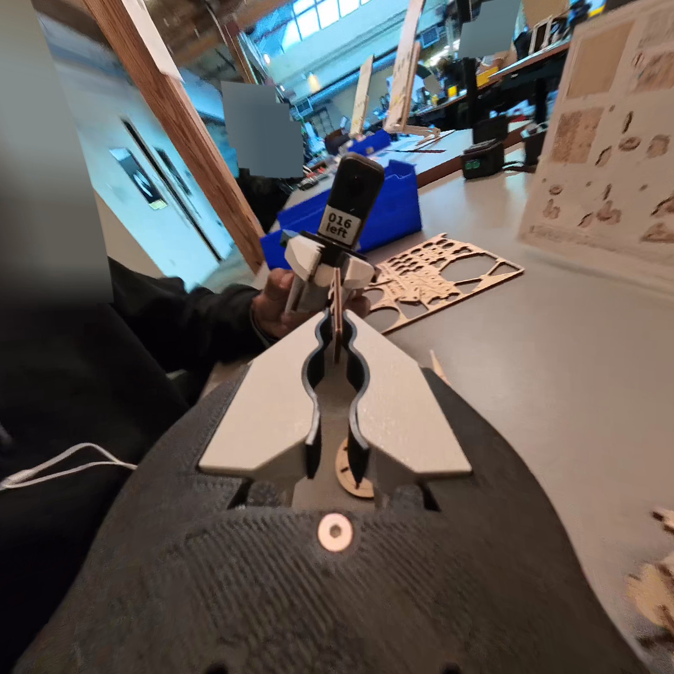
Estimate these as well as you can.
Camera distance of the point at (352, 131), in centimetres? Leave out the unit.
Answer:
224.2
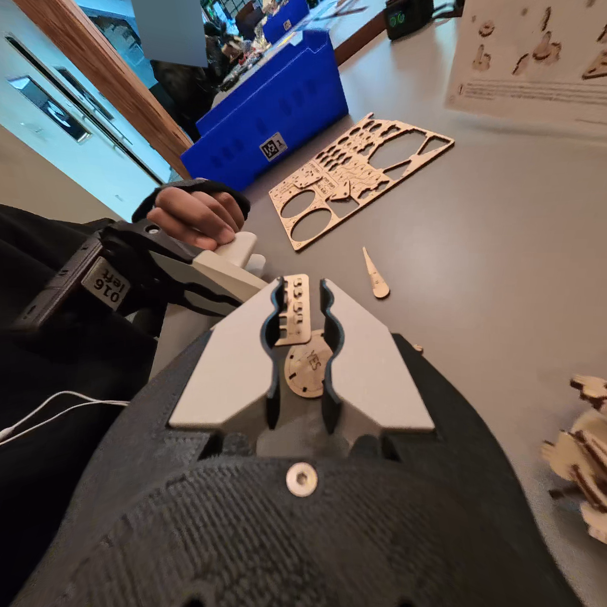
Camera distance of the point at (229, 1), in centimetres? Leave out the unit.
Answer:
441.8
